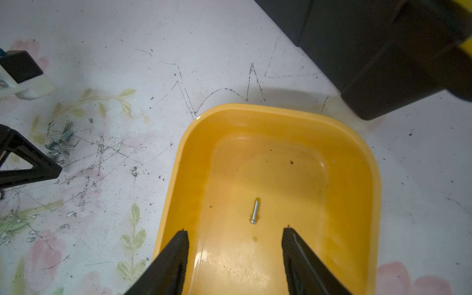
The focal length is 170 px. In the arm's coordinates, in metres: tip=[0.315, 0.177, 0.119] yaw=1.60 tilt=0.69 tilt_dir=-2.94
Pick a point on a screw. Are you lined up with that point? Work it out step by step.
Screw: pixel (253, 220)
Spot straight below the gripper: (246, 210)
Offset right in the picture ~ 0.008 m
Offset up in the picture ~ -0.009 m
Picture right, in the arm's axes = (cos(yaw), sin(yaw)) = (cos(1.60), sin(1.60)) = (-0.029, 1.000)
Picture up, in the arm's axes = (-sin(yaw), cos(yaw)) = (-1.000, -0.029)
Move = offset right * picture right + offset up * picture up = 0.008 * (-0.029, 1.000) + (-0.009) * (-1.000, -0.029) = (0.009, 0.008) m
Goal = tip + move = (0.315, 0.177) + (0.009, 0.008) = (0.324, 0.185) m
Length of the move = sqrt(0.009**2 + 0.008**2) = 0.012 m
Lined up (within 0.02 m)? 0.012 < 0.02, so yes
